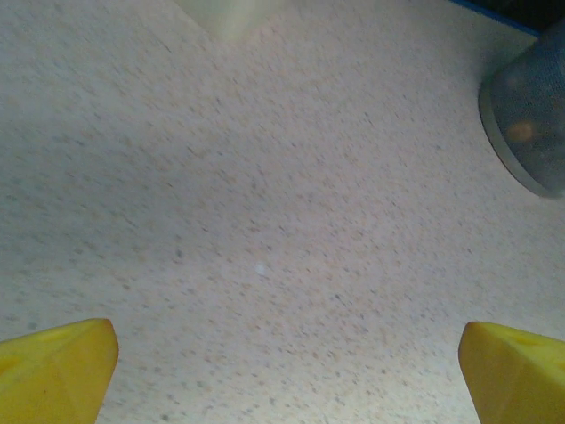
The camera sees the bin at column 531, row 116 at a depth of 42.8 cm.
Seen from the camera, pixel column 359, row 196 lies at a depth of 34.1 cm.
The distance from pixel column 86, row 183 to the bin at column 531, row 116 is 49.5 cm.
